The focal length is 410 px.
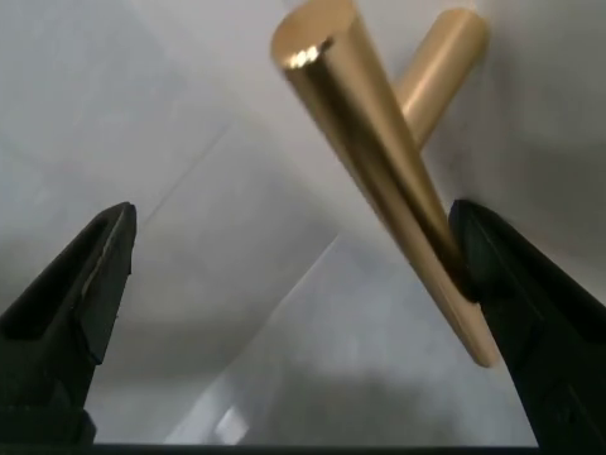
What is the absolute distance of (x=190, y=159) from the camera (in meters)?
0.61

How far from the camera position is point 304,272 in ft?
2.92

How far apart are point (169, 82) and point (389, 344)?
0.57 metres

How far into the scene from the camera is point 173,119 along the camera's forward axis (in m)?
0.56

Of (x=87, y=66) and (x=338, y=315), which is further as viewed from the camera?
(x=338, y=315)

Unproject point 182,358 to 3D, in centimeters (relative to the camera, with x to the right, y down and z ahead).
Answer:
(-24.2, 26.1, 80.8)

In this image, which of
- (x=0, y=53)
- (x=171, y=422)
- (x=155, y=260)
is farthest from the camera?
(x=171, y=422)

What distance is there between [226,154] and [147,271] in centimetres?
23.1

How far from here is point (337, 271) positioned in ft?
2.91

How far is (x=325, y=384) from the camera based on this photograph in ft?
2.58

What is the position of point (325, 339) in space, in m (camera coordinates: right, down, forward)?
(0.042, 0.222, 0.830)

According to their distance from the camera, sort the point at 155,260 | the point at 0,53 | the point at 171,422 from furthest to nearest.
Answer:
the point at 171,422 > the point at 155,260 > the point at 0,53

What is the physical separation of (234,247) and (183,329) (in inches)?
7.46

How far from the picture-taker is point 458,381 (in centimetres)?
69.6

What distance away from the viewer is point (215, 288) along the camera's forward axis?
2.515 feet

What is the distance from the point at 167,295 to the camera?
0.71 meters

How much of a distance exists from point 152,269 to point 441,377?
51.2 cm

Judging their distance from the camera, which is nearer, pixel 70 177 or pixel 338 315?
pixel 70 177

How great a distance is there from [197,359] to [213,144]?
45.9cm

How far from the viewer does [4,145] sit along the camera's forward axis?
18.34 inches

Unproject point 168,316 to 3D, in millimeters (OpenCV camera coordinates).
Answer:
(-245, 162, 733)

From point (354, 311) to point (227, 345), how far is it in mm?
274
